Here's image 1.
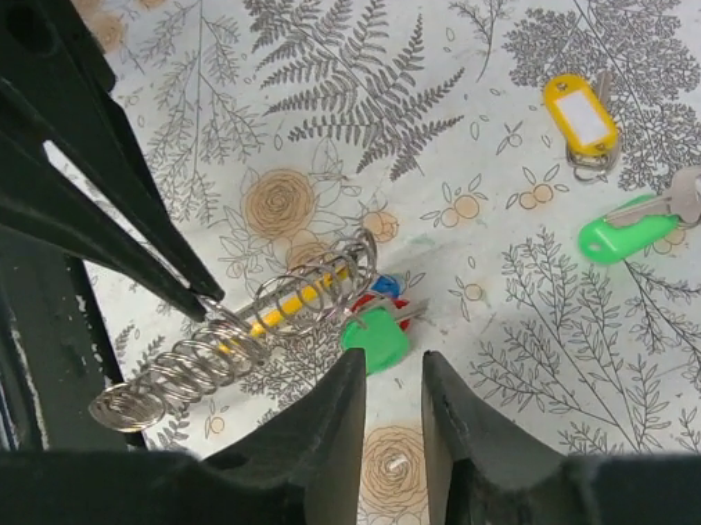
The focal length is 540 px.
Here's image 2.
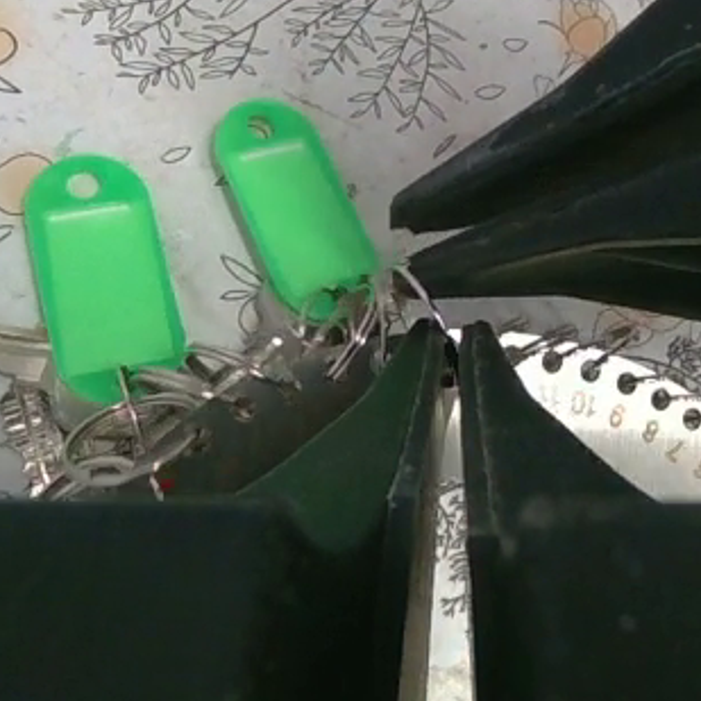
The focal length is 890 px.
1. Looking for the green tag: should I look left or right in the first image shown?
right
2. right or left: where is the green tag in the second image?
left
